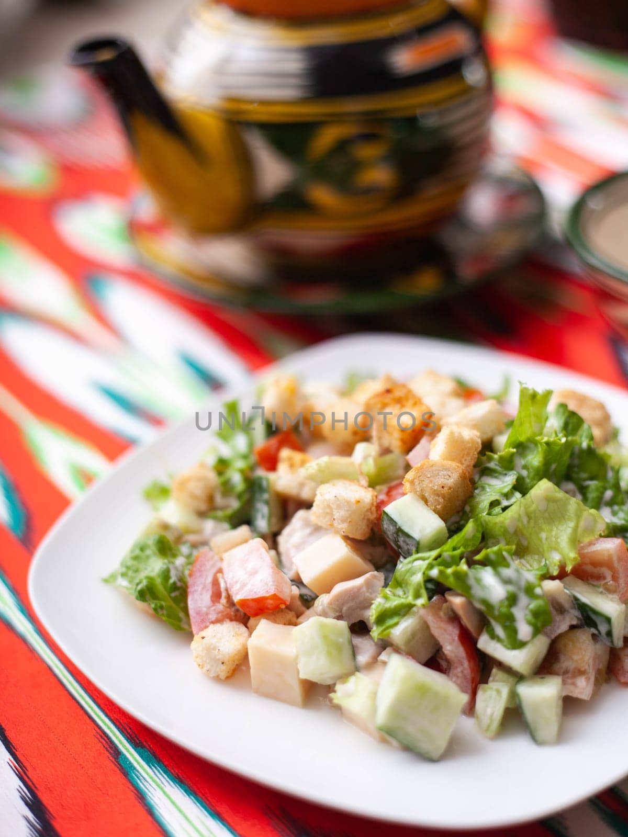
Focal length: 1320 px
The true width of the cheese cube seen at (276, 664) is 14 mm.
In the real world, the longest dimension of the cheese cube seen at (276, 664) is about 28 mm.
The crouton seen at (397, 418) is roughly 23 mm across.
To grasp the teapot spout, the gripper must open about 40 mm.
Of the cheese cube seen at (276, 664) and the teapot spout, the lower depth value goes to the cheese cube.
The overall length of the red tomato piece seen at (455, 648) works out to 36 mm.
